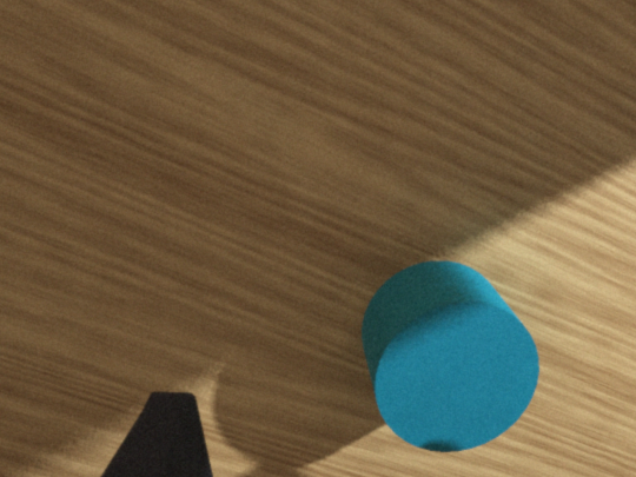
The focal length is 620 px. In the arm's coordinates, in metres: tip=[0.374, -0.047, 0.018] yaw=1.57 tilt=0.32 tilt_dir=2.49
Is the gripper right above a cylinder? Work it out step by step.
Cylinder: at (446, 357)
Going straight down, the gripper lands at: (435, 388)
Error right in the picture: about 0.002 m
Error up in the picture: about 0.007 m
Picture right, in the arm's axes = (cos(yaw), sin(yaw)) = (cos(1.57), sin(1.57)) = (0.001, 1.000)
Picture up, in the arm's axes = (-sin(yaw), cos(yaw)) = (-1.000, 0.001)
Move = error right * picture right + error up * picture up = 0.002 * (0.001, 1.000) + 0.007 * (-1.000, 0.001) = (-0.007, 0.002) m
New position = tip + move = (0.374, -0.047) + (-0.007, 0.002) = (0.367, -0.045) m
Length of the move = sqrt((-0.007)^2 + 0.002^2) = 0.007 m
Lined up (within 0.02 m)? 0.007 < 0.02, so yes
